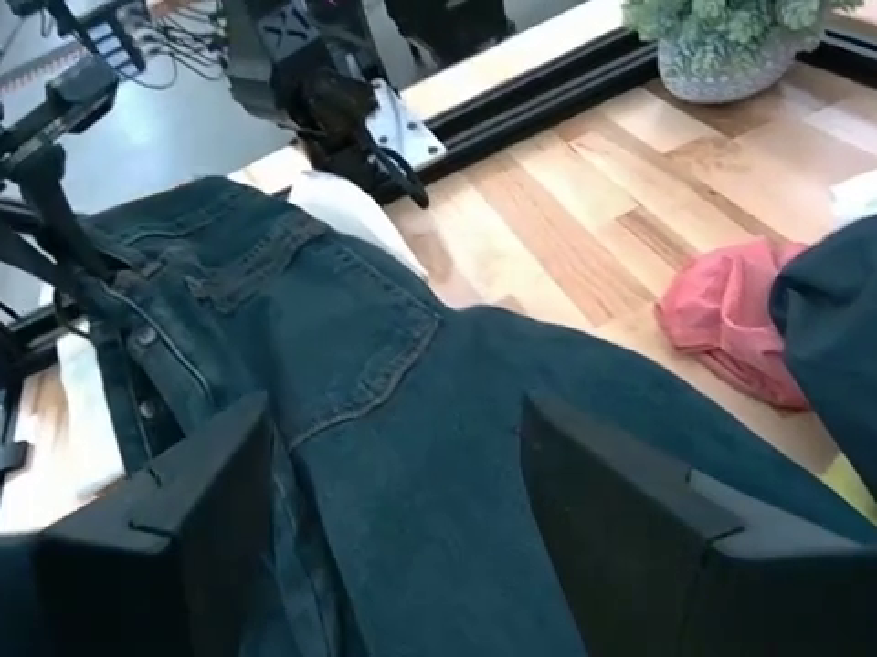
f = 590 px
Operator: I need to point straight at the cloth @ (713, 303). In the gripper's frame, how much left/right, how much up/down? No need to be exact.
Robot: 18 centimeters right / 4 centimeters down
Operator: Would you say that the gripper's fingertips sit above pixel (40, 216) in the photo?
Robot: no
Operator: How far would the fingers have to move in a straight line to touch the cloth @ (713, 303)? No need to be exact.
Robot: 28 centimeters
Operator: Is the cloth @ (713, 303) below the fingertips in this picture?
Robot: no
